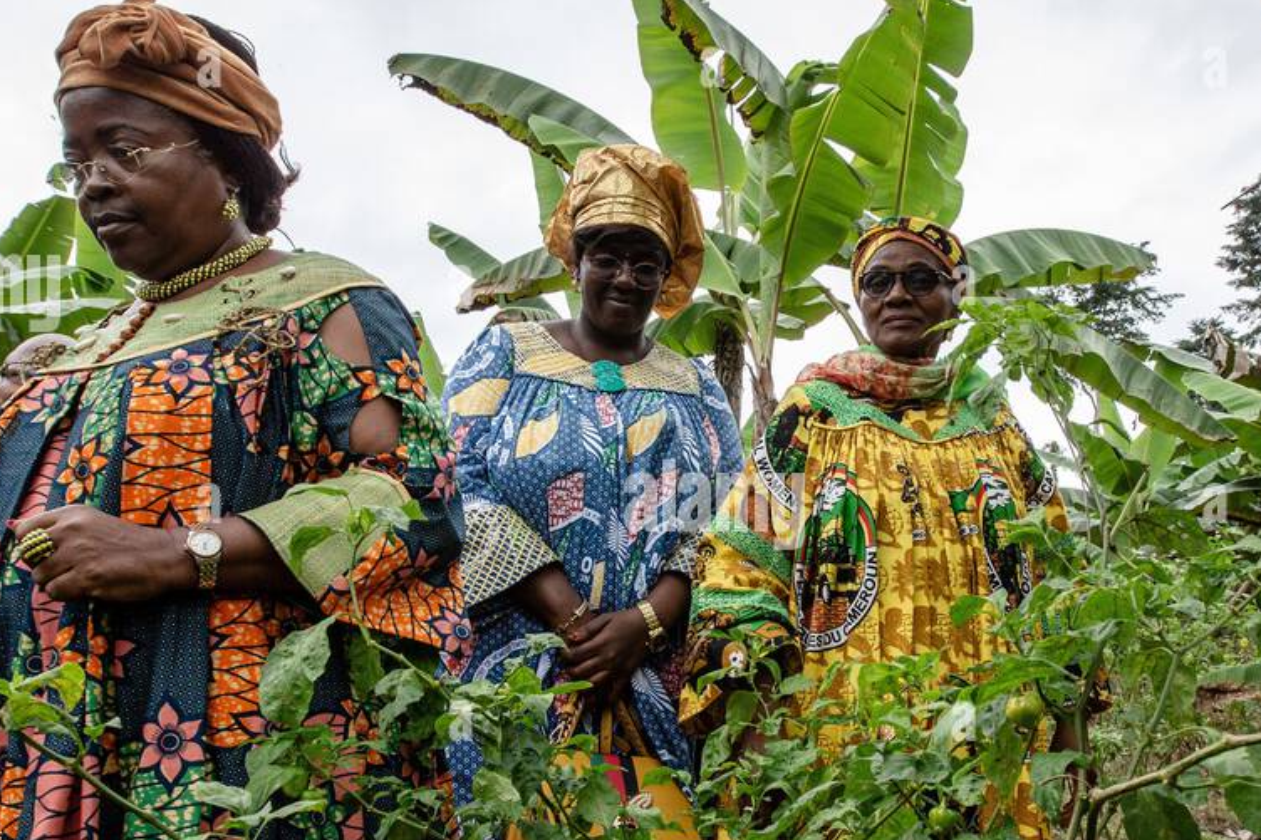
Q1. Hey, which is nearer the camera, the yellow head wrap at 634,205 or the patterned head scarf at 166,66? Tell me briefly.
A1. the patterned head scarf

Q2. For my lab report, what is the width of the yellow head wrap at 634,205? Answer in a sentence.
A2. I'd say 23 cm.

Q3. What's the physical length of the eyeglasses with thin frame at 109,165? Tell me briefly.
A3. Roughly 15 cm at its longest.

